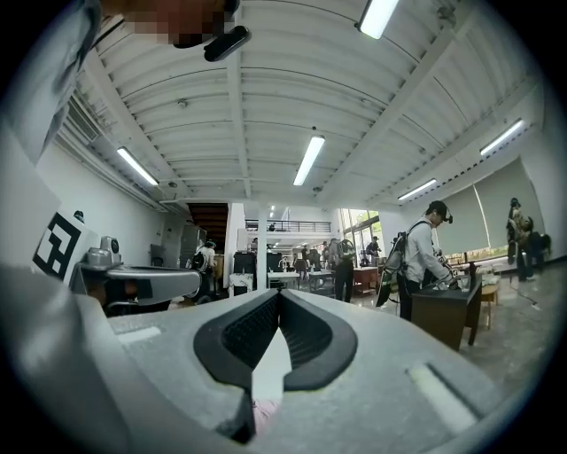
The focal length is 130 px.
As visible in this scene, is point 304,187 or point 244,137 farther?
point 304,187

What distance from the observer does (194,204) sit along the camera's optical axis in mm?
3719

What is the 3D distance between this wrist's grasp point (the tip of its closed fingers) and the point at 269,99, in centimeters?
193.1

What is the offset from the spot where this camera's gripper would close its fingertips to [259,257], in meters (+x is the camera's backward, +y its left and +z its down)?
(-3.012, 0.498, 0.742)

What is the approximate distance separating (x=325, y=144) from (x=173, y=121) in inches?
93.11

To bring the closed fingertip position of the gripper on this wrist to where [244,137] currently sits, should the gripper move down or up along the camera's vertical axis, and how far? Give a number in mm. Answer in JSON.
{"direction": "up", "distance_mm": 1317}

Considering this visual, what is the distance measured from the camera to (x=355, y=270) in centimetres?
337.1

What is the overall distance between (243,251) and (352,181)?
10.741 ft

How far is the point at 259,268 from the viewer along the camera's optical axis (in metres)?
3.046

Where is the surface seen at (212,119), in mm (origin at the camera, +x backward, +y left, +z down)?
(-1437, 929, -1435)

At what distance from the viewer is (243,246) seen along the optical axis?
4412 millimetres

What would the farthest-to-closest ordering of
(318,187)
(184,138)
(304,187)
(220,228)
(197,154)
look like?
(220,228) → (304,187) → (318,187) → (197,154) → (184,138)

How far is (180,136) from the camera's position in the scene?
5.264 ft

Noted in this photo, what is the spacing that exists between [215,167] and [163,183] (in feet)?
5.073

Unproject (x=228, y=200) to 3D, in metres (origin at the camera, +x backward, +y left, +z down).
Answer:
(-3.449, 1.405, -0.631)

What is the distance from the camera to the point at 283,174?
279.4cm

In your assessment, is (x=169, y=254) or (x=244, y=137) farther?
(x=169, y=254)

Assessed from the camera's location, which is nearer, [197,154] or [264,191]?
[197,154]

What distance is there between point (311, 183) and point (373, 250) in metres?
3.660

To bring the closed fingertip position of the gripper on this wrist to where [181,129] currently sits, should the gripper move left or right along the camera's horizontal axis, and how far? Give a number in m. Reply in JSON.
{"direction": "left", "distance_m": 1.470}

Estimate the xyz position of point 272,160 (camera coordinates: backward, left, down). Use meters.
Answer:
(-2.374, 0.148, -1.188)

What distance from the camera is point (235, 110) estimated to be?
1247mm

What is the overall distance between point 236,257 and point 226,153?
2.408 m

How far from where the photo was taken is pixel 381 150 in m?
1.895

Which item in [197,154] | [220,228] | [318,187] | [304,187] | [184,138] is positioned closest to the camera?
[184,138]

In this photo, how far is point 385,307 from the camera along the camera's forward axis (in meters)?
2.078

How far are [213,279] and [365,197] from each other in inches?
188.79
